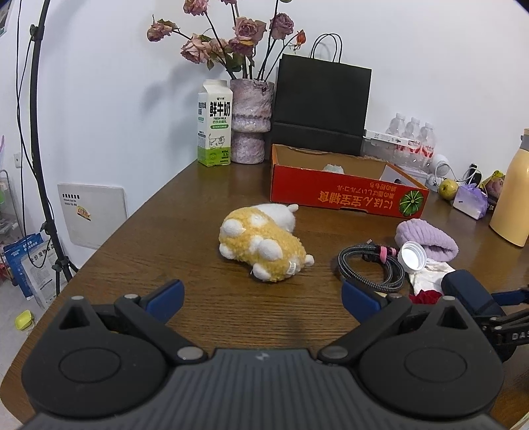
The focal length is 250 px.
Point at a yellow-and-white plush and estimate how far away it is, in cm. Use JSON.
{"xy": [250, 237], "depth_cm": 25.5}
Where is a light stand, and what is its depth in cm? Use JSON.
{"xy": [63, 265], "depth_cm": 58.2}
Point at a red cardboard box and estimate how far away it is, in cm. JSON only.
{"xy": [368, 187], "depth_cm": 42.8}
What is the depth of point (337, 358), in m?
0.06
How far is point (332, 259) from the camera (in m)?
0.31
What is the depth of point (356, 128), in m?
0.62
